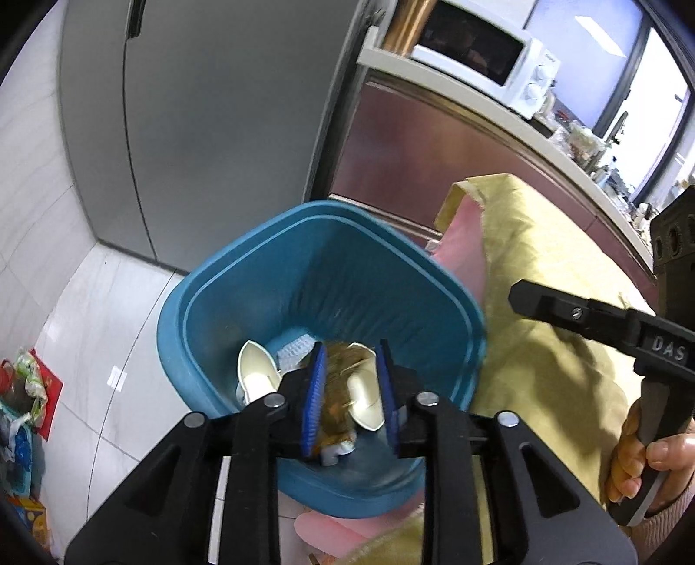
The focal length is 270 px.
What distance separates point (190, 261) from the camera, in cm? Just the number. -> 77.5
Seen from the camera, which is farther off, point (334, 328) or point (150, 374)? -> point (150, 374)
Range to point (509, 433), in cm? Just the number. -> 5.8
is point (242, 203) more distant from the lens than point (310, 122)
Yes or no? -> Yes
